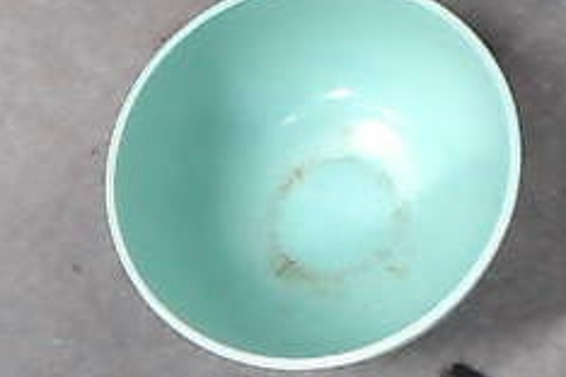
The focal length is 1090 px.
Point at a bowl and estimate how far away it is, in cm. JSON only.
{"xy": [313, 158], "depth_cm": 37.1}
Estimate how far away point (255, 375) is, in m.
0.352
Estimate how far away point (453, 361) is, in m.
0.331
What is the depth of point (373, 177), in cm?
36.0
